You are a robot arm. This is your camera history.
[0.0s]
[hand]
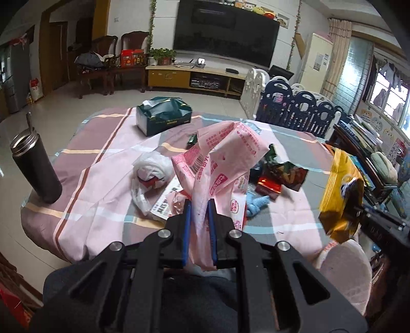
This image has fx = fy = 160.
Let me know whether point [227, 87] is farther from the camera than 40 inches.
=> Yep.
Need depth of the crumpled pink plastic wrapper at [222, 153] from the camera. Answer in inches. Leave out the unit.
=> 5.1
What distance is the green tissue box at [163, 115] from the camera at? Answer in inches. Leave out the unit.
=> 16.5
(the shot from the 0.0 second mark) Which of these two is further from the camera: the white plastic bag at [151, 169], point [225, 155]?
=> white plastic bag at [151, 169]
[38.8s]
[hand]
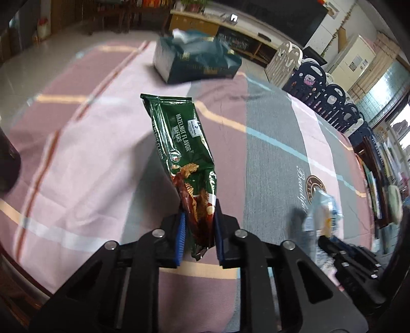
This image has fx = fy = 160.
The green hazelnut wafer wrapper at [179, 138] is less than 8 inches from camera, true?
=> Yep.
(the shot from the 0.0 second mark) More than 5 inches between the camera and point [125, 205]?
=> Yep.
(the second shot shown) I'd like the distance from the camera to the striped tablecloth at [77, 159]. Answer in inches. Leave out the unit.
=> 5.6
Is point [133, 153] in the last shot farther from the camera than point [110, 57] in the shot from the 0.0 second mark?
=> Nope.
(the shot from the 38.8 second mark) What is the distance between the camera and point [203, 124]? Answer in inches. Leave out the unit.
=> 8.6
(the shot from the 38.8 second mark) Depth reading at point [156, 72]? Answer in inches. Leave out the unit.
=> 10.0
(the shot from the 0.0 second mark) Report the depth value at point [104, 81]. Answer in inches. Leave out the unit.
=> 72.8
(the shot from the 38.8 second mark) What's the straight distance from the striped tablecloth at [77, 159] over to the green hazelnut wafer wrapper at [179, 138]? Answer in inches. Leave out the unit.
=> 5.0
